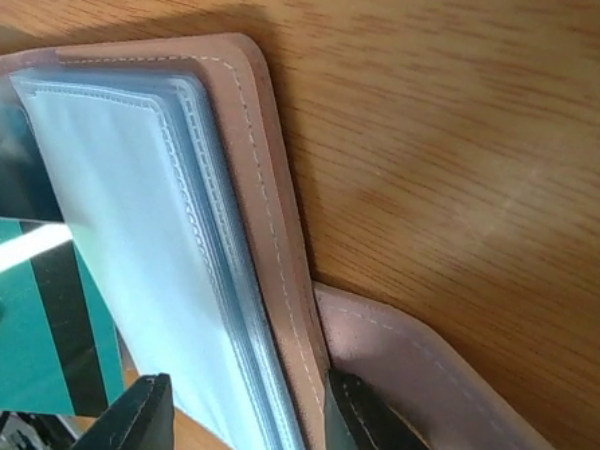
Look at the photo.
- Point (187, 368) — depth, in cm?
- About 12.8 centimeters
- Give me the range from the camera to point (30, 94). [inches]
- About 4.4 inches
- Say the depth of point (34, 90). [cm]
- About 10.9 centimeters
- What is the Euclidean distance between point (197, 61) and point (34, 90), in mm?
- About 56 millimeters
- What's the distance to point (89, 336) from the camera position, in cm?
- About 14.7 centimeters
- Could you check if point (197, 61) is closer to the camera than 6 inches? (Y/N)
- Y
